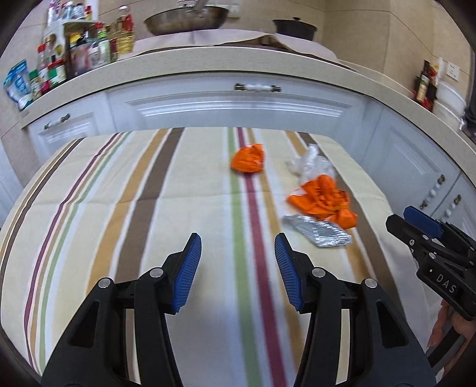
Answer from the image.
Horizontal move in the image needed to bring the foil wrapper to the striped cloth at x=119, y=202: left.
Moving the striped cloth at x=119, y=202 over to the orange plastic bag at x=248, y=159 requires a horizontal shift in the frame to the right.
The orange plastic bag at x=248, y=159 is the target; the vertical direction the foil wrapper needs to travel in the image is up.
